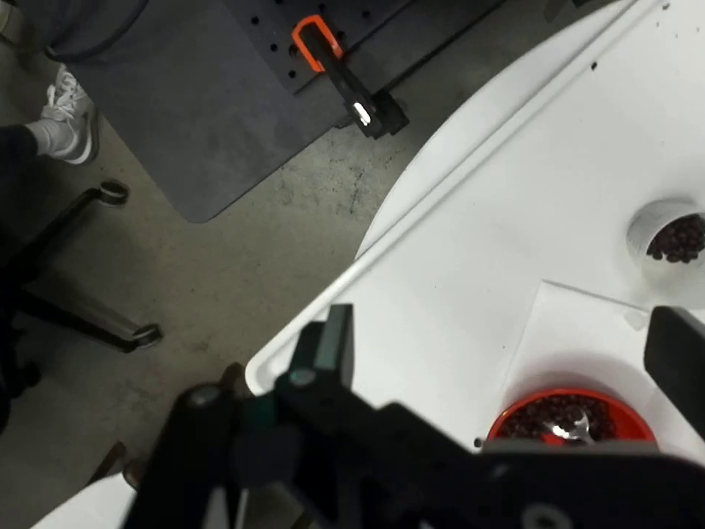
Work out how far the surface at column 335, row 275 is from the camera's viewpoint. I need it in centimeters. 161.1 cm
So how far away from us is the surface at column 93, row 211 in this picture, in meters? 1.716 m
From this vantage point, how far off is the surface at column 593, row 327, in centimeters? 53.0 cm
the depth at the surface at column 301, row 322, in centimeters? 59.6 cm
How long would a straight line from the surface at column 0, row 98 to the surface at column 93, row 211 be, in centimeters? 39.1 cm
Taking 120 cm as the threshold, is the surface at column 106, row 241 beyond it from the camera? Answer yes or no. Yes
